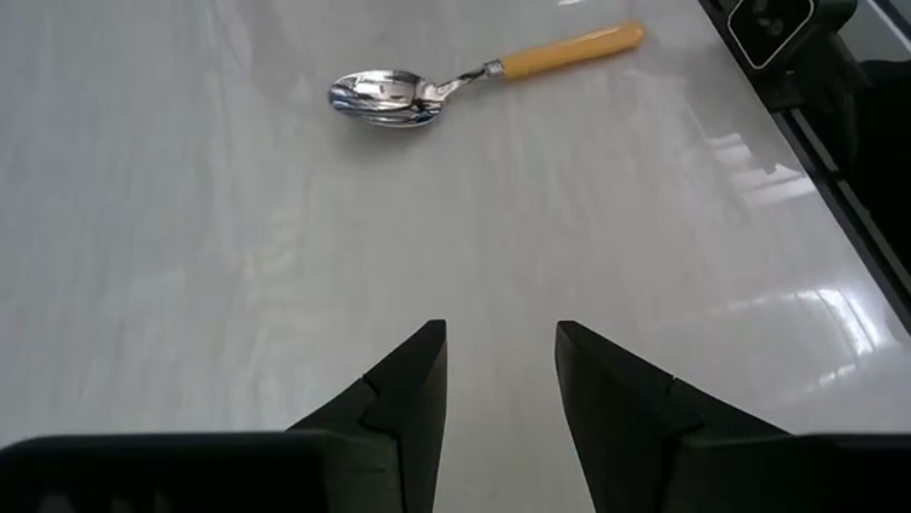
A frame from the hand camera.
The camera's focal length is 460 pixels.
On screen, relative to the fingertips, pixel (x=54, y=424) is lower.
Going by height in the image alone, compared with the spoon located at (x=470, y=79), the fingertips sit lower.
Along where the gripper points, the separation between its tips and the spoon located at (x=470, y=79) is 18.0 cm.
